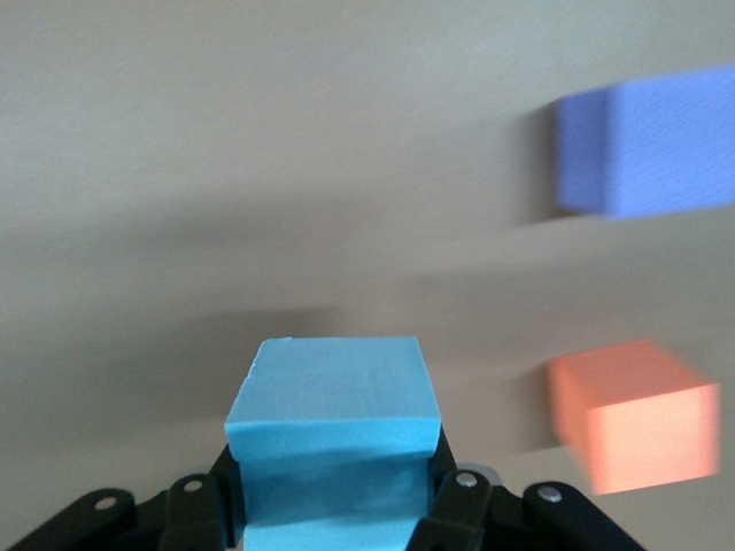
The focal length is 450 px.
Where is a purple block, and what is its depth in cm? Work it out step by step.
Position in the image: (642, 145)
Opposite edges: (638, 80), (656, 214)
Size in the image = √((656 - 638)² + (214 - 80)²) = 135 px
Actual size ≈ 6.0 cm
Distance from the camera = focal length · actual size / size in the image = 450 · 6.0 / 135 = 20.0 cm
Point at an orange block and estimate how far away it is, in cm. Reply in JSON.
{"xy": [637, 420], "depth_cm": 24.1}
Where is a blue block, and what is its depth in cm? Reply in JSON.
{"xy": [333, 420], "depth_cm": 12.3}
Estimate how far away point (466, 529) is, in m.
0.088
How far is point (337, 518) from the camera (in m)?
0.131
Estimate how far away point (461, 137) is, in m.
0.253
